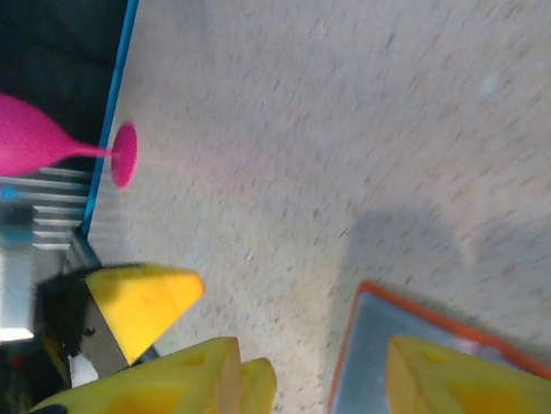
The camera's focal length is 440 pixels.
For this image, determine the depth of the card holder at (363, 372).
21.3 cm

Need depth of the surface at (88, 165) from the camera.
61.9 cm

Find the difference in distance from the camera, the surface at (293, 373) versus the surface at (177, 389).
19.2 cm

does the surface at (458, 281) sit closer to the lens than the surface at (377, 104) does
yes

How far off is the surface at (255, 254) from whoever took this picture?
30.2 cm

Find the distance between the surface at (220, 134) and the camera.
35.0 cm

